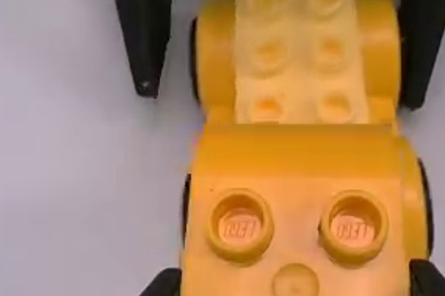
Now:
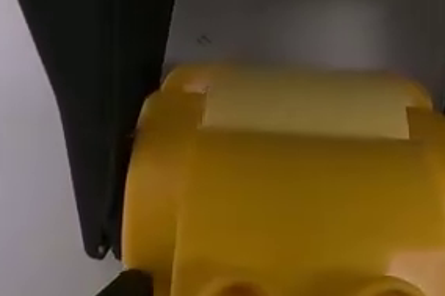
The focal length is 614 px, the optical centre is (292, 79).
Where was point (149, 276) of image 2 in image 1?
on the gripper
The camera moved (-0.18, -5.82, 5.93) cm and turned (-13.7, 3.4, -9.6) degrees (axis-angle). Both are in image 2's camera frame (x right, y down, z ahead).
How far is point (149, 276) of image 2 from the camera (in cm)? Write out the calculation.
Same point in image 1: it moves with the camera, so can't triangulate
Estimated depth: about 8.7 cm
